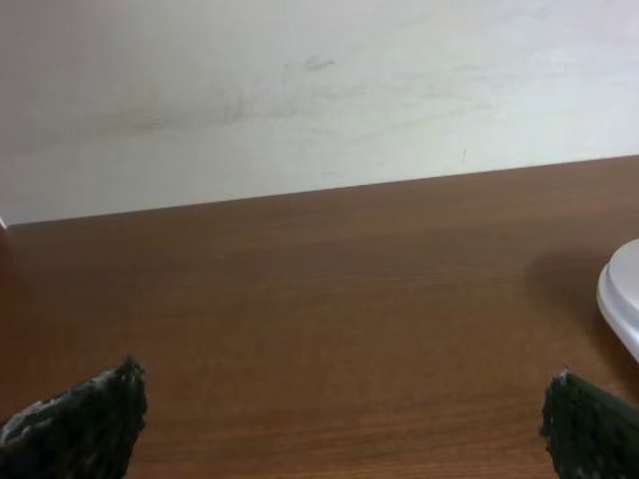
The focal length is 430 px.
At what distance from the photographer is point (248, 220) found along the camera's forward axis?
0.58 meters

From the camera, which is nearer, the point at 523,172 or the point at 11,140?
the point at 523,172

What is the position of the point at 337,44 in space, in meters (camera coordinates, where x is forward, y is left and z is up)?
(0.534, -0.023, 0.241)

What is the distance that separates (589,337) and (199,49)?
528 millimetres

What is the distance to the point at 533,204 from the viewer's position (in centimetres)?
49.5

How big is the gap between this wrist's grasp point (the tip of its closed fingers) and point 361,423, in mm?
206

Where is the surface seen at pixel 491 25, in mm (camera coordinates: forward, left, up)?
(507, -209, 260)

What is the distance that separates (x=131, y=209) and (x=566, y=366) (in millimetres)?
606

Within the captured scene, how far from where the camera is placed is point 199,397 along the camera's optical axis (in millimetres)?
325

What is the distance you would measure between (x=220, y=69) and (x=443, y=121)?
0.30m

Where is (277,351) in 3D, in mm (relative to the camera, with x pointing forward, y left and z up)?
(353, 33, -91)

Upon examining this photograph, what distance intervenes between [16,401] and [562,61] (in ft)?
2.19

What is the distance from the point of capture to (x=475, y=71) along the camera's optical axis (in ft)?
1.75

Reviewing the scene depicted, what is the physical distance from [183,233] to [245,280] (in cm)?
16.3

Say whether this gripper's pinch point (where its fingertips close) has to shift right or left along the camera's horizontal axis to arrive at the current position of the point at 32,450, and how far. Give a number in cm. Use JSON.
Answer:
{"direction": "left", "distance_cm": 4.8}

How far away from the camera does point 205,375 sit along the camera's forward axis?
1.125ft

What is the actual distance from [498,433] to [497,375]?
0.05 m

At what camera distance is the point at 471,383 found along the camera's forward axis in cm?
29.2

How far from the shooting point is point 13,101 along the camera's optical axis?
60.1 cm

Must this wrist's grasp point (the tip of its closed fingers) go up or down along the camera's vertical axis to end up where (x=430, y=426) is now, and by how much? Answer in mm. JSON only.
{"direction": "down", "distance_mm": 86}

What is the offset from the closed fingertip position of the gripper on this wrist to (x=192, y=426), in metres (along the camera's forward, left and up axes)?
(0.209, 0.093, -0.095)

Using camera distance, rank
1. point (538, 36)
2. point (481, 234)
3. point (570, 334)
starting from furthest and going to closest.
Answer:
point (538, 36) > point (481, 234) > point (570, 334)

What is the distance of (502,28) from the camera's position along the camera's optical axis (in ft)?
1.67

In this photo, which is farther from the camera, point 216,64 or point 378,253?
point 216,64

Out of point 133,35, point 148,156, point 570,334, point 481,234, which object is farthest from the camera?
point 148,156

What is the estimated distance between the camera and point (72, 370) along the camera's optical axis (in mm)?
375

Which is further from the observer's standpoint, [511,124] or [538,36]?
[511,124]
